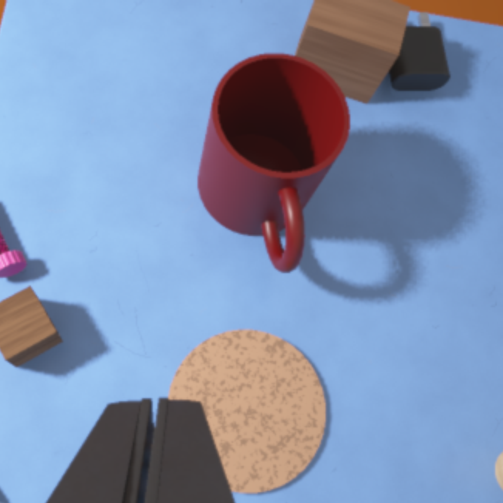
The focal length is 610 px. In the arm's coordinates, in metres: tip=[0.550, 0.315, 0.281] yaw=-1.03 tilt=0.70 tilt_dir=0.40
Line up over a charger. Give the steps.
Charger: at (420, 59)
Going straight down, the gripper lands at: (147, 442)
Offset right in the image ≈ 0.178 m
Offset up in the image ≈ 0.243 m
Image right, in the arm's axes = (cos(yaw), sin(yaw)) = (cos(-1.03), sin(-1.03)) = (0.515, -0.857)
Image up, in the arm's axes = (-sin(yaw), cos(yaw)) = (0.857, 0.515)
Move = offset right × image right + offset up × image up = 0.178 × (0.515, -0.857) + 0.243 × (0.857, 0.515) = (0.300, -0.027) m
Target = tip + move = (0.550, 0.315) + (0.300, -0.027) = (0.850, 0.288) m
Length of the move = √(0.300² + (-0.027)²) = 0.301 m
Lined up before moving (within 0.02 m)? 0.301 ≥ 0.02, so no
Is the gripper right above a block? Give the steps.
Block: at (354, 42)
Going straight down, the gripper lands at: (147, 442)
Offset right in the image ≈ 0.121 m
Offset up in the image ≈ 0.229 m
Image right, in the arm's axes = (cos(yaw), sin(yaw)) = (cos(-1.03), sin(-1.03)) = (0.515, -0.857)
Image up, in the arm's axes = (-sin(yaw), cos(yaw)) = (0.857, 0.515)
Move = offset right × image right + offset up × image up = 0.121 × (0.515, -0.857) + 0.229 × (0.857, 0.515) = (0.259, 0.014) m
Target = tip + move = (0.550, 0.315) + (0.259, 0.014) = (0.809, 0.329) m
Length of the move = √(0.259² + 0.014²) = 0.259 m
Lined up (within 0.02 m)? 0.259 ≥ 0.02, so no
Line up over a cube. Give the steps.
Cube: at (20, 327)
Going straight down, the gripper lands at: (147, 442)
Offset right in the image ≈ -0.066 m
Offset up in the image ≈ 0.059 m
Image right, in the arm's axes = (cos(yaw), sin(yaw)) = (cos(-1.03), sin(-1.03)) = (0.515, -0.857)
Image up, in the arm's axes = (-sin(yaw), cos(yaw)) = (0.857, 0.515)
Move = offset right × image right + offset up × image up = -0.066 × (0.515, -0.857) + 0.059 × (0.857, 0.515) = (0.017, 0.087) m
Target = tip + move = (0.550, 0.315) + (0.017, 0.087) = (0.567, 0.402) m
Length of the move = √(0.017² + 0.087²) = 0.089 m
Lined up before moving (within 0.02 m)? 0.089 ≥ 0.02, so no
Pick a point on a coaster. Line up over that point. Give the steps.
Coaster: at (255, 406)
Going straight down, the gripper lands at: (147, 442)
Offset right in the image ≈ 0.062 m
Offset up in the image ≈ 0.019 m
Image right, in the arm's axes = (cos(yaw), sin(yaw)) = (cos(-1.03), sin(-1.03)) = (0.515, -0.857)
Image up, in the arm's axes = (-sin(yaw), cos(yaw)) = (0.857, 0.515)
Move = offset right × image right + offset up × image up = 0.062 × (0.515, -0.857) + 0.019 × (0.857, 0.515) = (0.048, -0.043) m
Target = tip + move = (0.550, 0.315) + (0.048, -0.043) = (0.598, 0.272) m
Length of the move = √(0.048² + (-0.043)²) = 0.064 m
Lined up before moving (within 0.02 m)? 0.064 ≥ 0.02, so no
